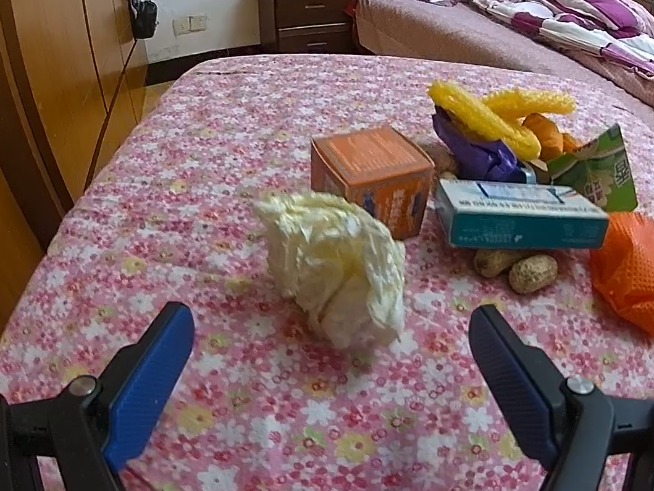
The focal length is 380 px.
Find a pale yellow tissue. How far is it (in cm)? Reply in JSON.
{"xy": [336, 258], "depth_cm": 13.8}
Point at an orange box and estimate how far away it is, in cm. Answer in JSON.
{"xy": [377, 169], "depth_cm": 16.9}
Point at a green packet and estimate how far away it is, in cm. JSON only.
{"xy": [596, 169], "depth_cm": 19.9}
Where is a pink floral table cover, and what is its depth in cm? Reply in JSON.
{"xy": [380, 473], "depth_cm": 10.6}
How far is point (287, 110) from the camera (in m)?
0.31
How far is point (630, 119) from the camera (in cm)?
35.9
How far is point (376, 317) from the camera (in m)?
0.12
